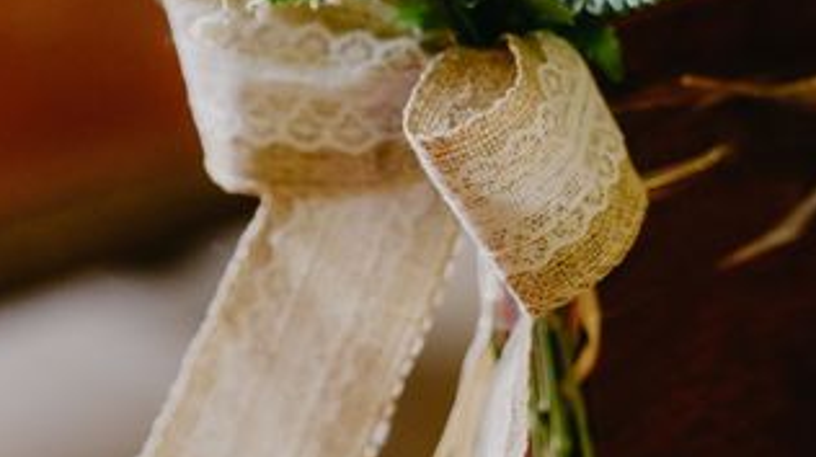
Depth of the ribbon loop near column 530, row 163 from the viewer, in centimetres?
74.7 centimetres
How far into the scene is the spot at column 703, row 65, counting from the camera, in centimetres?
85.0 centimetres
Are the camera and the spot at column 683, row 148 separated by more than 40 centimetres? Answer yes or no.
yes
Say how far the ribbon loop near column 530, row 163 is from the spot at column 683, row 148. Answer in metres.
0.115 metres
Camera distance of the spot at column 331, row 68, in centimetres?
79.8 centimetres
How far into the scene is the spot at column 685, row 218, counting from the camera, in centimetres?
86.7 centimetres
